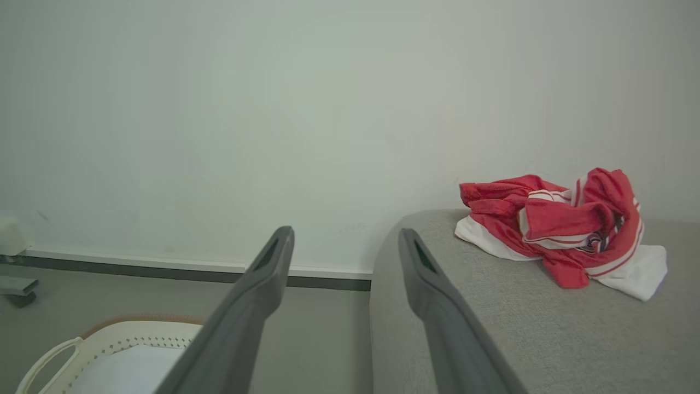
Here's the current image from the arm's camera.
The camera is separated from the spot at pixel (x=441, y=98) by 527 mm.
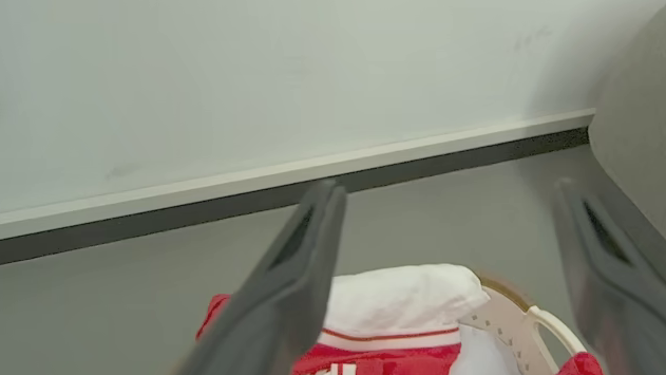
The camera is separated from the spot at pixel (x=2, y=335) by 601 mm.
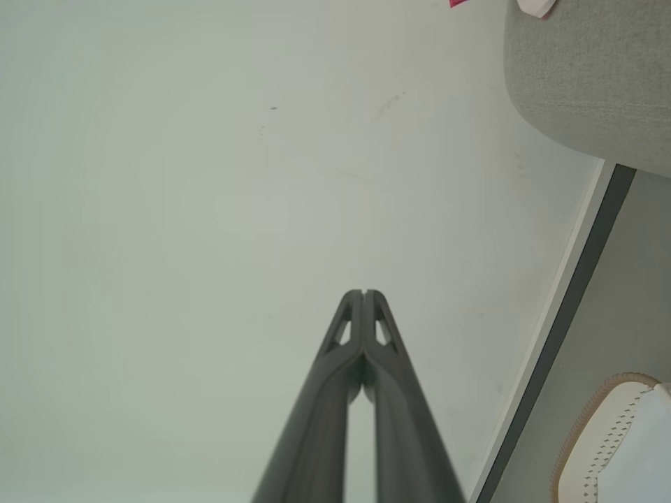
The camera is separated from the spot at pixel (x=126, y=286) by 635 mm.
